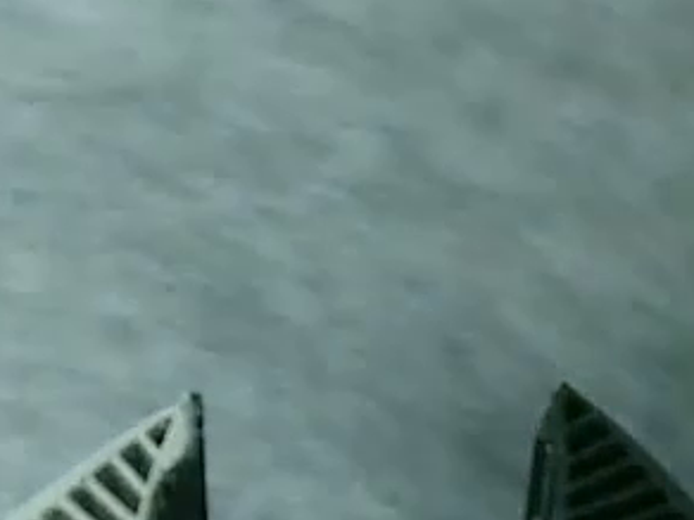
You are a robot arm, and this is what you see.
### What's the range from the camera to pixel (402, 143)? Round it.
It's 9 inches away.

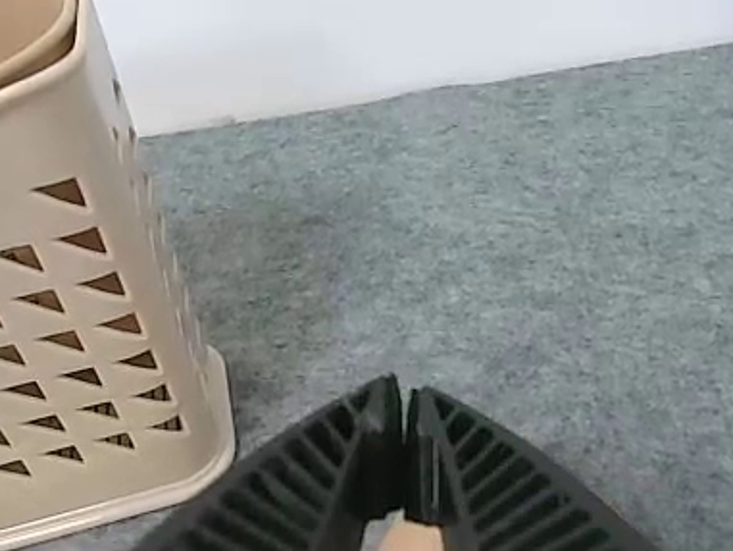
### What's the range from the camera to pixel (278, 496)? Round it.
It's 4 inches away.

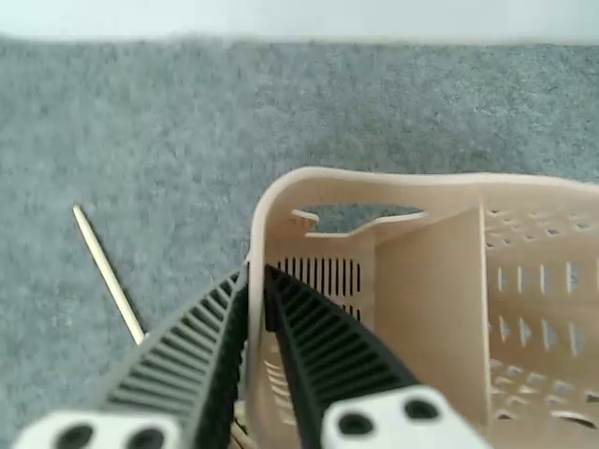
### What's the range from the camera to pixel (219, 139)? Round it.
It's 12 inches away.

